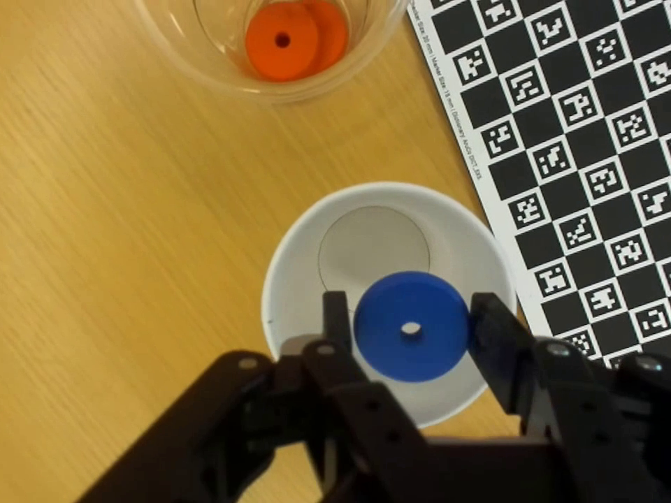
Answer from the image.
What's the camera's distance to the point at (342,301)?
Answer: Looks like 15.4 centimetres.
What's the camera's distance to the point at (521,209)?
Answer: Looks like 27.1 centimetres.
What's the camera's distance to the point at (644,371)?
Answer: Looks like 11.7 centimetres.
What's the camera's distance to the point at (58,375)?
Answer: Looks like 30.0 centimetres.
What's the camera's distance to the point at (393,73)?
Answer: Looks like 26.9 centimetres.
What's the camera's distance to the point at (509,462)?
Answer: Looks like 9.2 centimetres.
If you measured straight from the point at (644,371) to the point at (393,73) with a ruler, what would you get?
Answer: approx 19.7 centimetres
